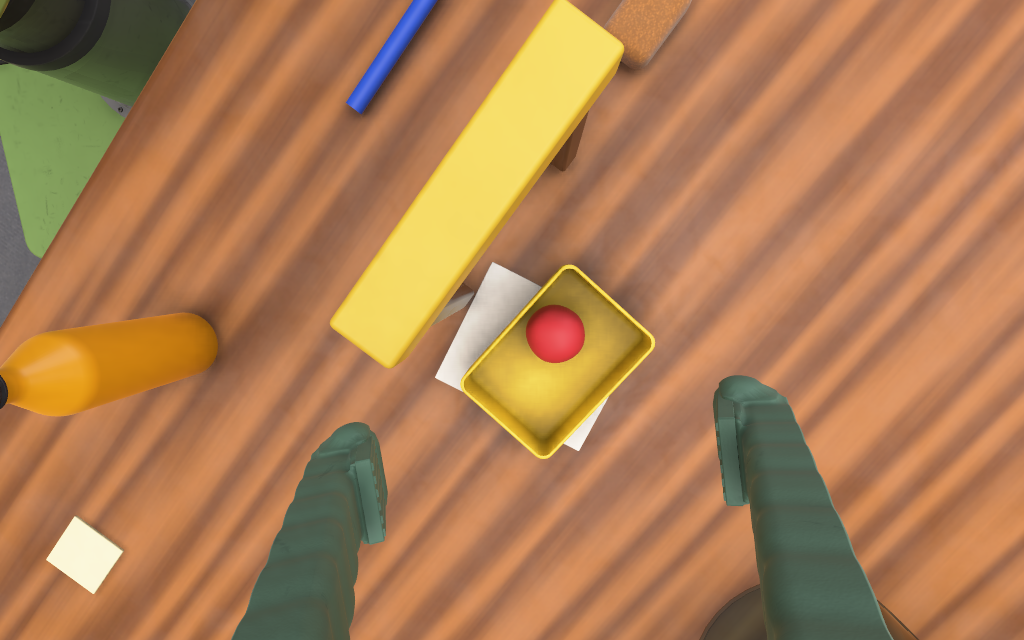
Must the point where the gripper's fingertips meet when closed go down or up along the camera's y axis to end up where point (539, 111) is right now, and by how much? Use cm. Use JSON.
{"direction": "up", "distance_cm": 16.0}

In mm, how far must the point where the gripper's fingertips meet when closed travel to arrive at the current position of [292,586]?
127

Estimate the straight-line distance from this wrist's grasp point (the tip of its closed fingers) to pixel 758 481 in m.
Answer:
0.104

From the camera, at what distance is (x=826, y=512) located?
0.381 ft

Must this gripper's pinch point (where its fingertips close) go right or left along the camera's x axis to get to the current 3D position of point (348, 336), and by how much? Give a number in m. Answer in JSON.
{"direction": "left", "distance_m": 0.104}

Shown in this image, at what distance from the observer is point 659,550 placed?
0.491 metres

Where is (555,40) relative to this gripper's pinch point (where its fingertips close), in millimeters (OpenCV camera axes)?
(7, -194, 34)

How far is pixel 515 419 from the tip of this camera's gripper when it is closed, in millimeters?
248

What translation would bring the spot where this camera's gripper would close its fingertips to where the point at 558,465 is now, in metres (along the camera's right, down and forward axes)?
(0.029, 0.082, 0.261)

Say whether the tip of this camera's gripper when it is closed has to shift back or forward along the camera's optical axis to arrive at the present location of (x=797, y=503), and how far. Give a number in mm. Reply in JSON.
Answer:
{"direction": "back", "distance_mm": 104}

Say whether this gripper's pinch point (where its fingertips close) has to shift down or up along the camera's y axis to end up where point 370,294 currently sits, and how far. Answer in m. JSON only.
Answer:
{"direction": "up", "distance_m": 0.068}

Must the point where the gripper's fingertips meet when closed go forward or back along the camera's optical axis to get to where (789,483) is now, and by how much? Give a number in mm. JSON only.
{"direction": "back", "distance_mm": 96}

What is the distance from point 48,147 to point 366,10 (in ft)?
1.988

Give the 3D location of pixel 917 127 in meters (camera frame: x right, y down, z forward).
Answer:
(0.338, -0.161, 0.435)

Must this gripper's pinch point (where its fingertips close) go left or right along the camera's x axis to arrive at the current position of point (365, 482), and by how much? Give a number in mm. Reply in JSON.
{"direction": "left", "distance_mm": 68}

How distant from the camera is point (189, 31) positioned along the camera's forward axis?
18.28 inches

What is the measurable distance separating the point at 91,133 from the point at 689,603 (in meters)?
0.959

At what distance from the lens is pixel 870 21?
428mm

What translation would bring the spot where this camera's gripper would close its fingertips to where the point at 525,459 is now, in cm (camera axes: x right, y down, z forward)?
(-0.2, 7.7, 26.2)

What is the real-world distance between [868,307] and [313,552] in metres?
0.488
